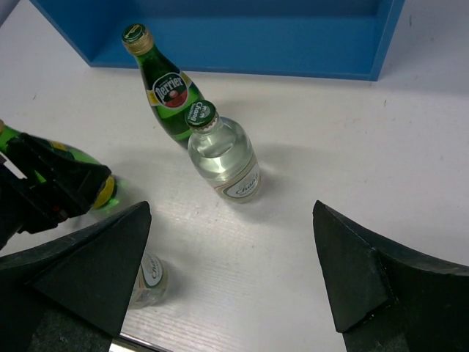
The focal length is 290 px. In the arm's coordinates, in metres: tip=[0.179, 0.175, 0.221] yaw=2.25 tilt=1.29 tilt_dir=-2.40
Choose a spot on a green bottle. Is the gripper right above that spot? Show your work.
Green bottle: at (59, 148)
Spot straight below the gripper: (276, 260)
Offset right in the picture ≈ -0.230 m
Offset up in the picture ≈ 0.113 m
Picture right, in the arm's axes = (cos(yaw), sin(yaw)) = (cos(2.25), sin(2.25)) = (-0.628, 0.778)
Picture up, in the arm's axes = (-sin(yaw), cos(yaw)) = (-0.778, -0.628)
Move = offset right * picture right + offset up * picture up = -0.230 * (-0.628, 0.778) + 0.113 * (-0.778, -0.628) = (0.057, -0.250) m
New position = tip + move = (0.179, 0.175) + (0.057, -0.250) = (0.236, -0.075) m
Length of the move = sqrt(0.057^2 + (-0.250)^2) = 0.256 m
Lined up (within 0.02 m)? 0.256 >= 0.02, so no
